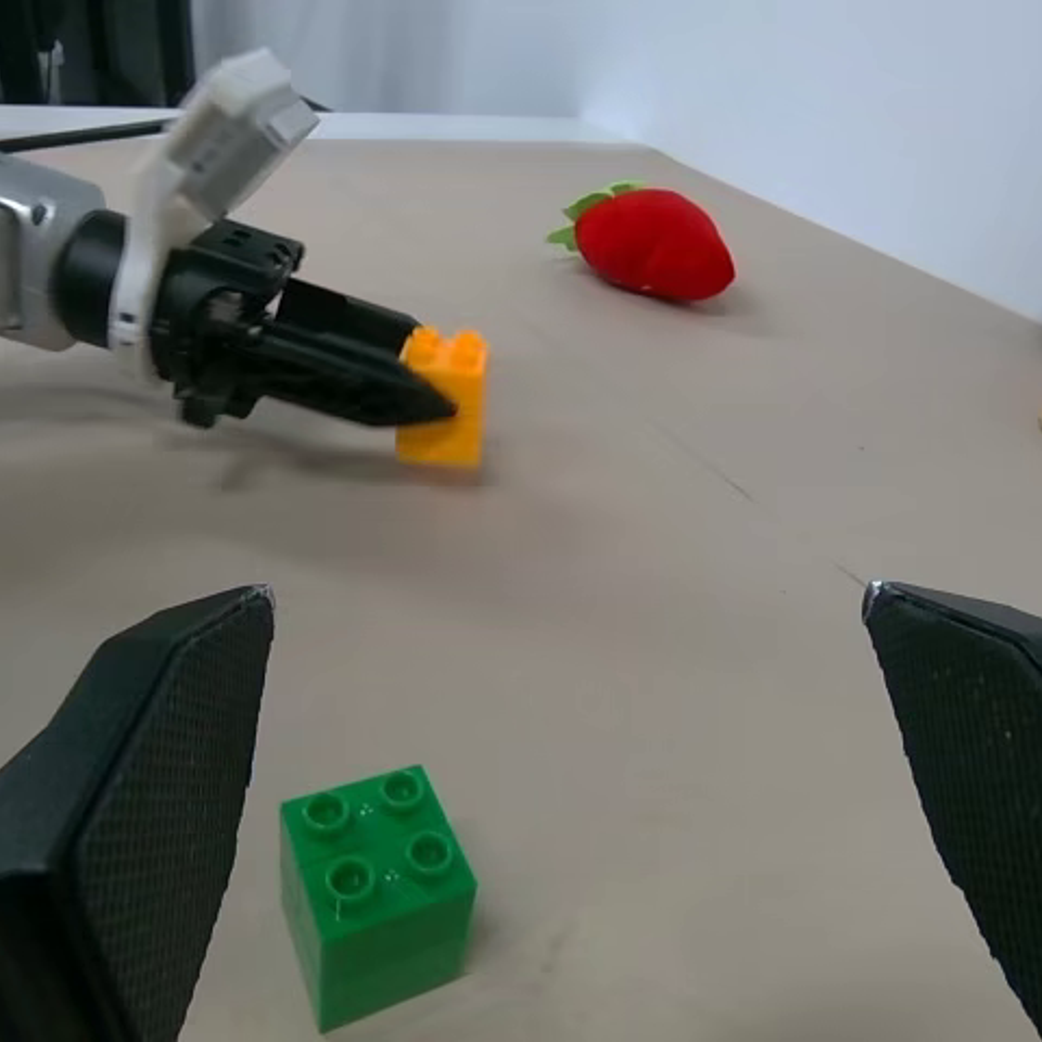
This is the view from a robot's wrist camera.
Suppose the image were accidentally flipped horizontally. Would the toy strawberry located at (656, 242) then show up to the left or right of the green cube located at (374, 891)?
left
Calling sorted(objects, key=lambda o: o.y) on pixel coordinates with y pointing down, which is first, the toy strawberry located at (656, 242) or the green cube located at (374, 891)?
the toy strawberry
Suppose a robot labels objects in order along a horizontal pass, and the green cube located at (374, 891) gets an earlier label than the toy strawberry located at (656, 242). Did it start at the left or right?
left
